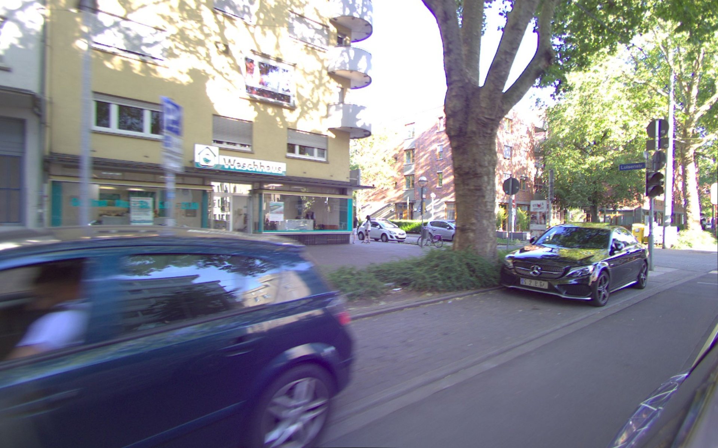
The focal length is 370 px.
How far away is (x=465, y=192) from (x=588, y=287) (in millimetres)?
3003

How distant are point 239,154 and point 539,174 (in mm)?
40274

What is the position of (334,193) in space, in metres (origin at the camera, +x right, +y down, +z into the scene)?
(-1.03, -1.27, 18.94)

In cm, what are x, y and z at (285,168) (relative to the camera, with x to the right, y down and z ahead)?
(-322, -231, 1747)

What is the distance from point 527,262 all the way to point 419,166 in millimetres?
36998

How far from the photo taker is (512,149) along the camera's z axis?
137ft

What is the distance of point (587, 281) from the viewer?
649 centimetres

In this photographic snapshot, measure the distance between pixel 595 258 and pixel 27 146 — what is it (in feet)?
51.0

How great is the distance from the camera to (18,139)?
1164 centimetres

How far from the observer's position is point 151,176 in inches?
651

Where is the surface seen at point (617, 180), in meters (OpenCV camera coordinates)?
(25.46, -3.65, 35.86)

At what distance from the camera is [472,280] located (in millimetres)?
7643

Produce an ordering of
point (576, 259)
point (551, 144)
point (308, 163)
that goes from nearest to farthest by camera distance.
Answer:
point (576, 259)
point (308, 163)
point (551, 144)

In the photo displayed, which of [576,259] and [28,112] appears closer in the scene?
[576,259]

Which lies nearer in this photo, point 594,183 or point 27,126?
point 27,126

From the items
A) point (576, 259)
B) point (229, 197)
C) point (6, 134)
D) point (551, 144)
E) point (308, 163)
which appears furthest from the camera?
point (551, 144)

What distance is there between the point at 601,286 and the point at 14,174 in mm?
16014

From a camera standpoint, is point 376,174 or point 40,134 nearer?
point 40,134

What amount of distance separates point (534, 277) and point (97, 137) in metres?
14.1

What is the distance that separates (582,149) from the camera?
153 feet

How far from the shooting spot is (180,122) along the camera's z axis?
16.4 ft

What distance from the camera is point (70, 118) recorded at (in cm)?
1238

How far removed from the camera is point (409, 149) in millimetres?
50429
